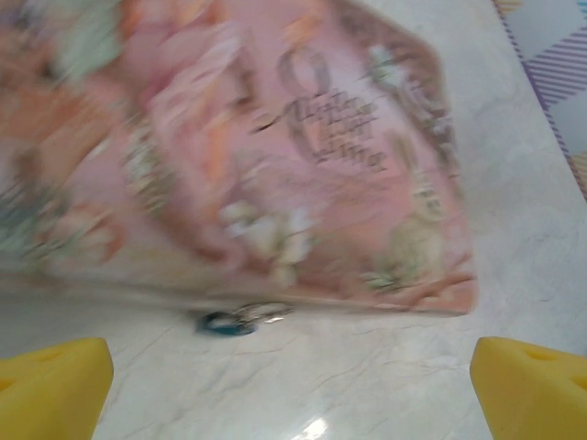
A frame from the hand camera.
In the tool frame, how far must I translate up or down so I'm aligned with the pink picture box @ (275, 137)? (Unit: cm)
Go 3.8 centimetres up.
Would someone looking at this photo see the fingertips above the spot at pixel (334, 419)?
Yes.
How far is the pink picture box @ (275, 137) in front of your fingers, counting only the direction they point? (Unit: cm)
Still 8.1 centimetres.
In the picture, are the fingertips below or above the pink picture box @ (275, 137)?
The fingertips appear below the pink picture box @ (275, 137) in the picture.
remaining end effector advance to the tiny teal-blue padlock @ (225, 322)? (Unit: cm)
Around 8.2 centimetres forward.
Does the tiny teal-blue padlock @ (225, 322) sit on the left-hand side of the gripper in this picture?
yes
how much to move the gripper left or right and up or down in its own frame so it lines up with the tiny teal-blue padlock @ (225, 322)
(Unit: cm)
Move 3.4 centimetres left and 6.1 centimetres down.
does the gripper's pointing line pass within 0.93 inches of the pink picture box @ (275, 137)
no
